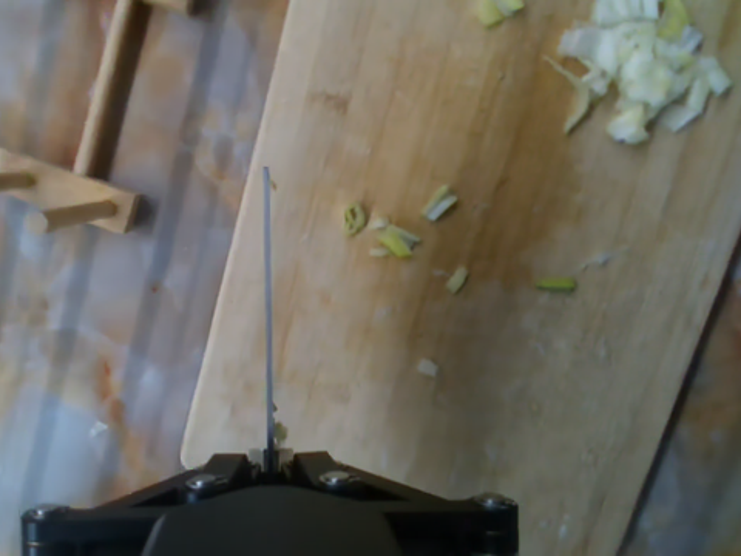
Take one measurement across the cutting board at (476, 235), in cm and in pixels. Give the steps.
Actual span ≈ 23.4 cm
Edges: (249, 180), (715, 294)
Span in the image = sqrt((715 - 249)^2 + (294 - 180)^2) = 480 px
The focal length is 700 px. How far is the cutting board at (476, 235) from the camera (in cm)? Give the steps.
Distance from the camera = focal length * actual span / span in the image = 700 * 23.4 / 480 = 34.1 cm
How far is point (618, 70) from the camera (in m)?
0.32
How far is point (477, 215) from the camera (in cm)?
34.0
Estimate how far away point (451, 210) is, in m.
0.34
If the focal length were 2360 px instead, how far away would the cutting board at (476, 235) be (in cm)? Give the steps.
Distance from the camera = focal length * actual span / span in the image = 2360 * 23.4 / 480 = 115.0 cm
